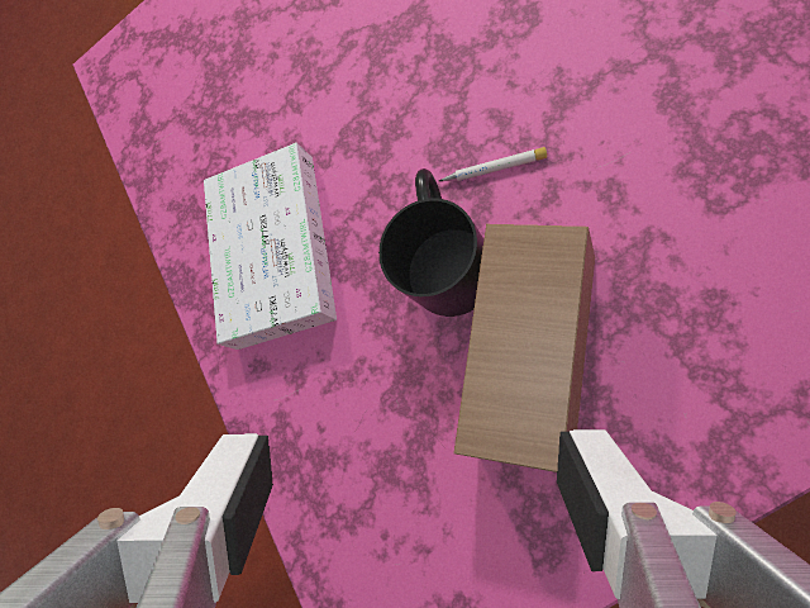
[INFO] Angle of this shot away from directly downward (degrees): 25°
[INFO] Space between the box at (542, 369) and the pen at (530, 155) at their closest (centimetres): 6.8 cm
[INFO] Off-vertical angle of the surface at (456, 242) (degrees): 90°
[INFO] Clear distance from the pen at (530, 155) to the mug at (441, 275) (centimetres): 2.0 cm
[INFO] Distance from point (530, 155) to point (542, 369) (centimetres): 18.3 cm
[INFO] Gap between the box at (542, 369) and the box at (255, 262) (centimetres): 13.3 cm
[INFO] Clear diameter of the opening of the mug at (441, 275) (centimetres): 6.7 cm
